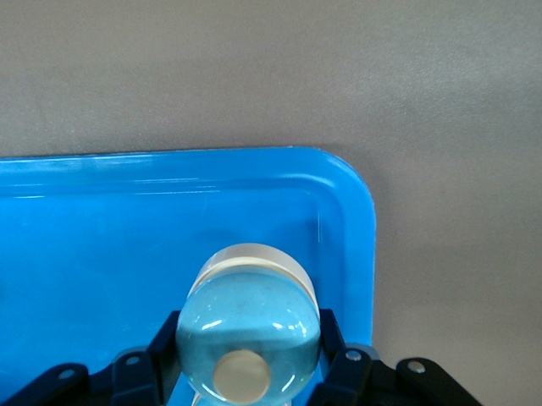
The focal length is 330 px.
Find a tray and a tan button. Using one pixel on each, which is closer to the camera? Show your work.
Tray: at (107, 236), depth ≈ 19.4 cm
Tan button: at (241, 374), depth ≈ 11.0 cm
Compare the depths: 11.0 < 19.4
Closer: tan button
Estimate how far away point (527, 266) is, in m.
0.186
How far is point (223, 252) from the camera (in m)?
0.146
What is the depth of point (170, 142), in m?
0.181
